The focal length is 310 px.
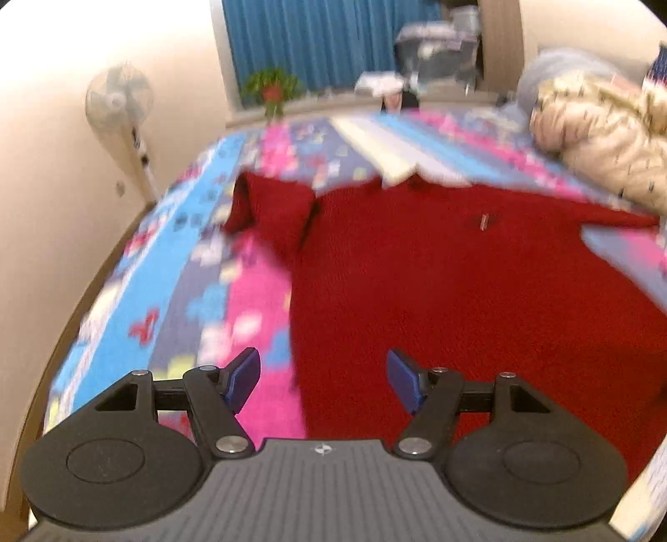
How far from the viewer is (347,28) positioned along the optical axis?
1.909m

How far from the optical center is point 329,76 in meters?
2.172

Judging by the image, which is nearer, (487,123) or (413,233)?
(413,233)

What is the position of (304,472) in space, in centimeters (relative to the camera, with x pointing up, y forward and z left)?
(-3.8, 5.2, 0.4)

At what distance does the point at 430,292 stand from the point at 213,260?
33.6cm

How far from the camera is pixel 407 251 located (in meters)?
0.411

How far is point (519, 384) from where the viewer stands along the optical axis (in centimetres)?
8.1

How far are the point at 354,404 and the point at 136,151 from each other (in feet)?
6.619

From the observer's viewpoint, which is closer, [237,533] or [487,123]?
[237,533]

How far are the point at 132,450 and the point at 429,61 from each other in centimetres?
242.5

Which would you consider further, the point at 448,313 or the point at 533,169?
the point at 533,169

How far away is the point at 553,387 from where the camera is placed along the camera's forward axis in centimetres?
22.4

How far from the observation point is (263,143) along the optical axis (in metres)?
1.147

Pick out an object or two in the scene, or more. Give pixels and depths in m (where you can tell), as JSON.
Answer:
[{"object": "beige star-print quilt", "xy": [605, 138]}, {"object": "potted plant", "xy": [271, 90], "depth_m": 1.827}, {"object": "dark red knitted sweater", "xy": [438, 284], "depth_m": 0.356}, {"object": "standing fan", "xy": [119, 100], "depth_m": 1.236}]

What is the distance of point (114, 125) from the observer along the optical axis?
1337 mm

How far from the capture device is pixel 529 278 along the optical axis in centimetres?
34.1

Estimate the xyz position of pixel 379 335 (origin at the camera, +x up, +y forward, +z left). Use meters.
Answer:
(-0.058, 0.307, -0.054)

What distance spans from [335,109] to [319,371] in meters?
1.954
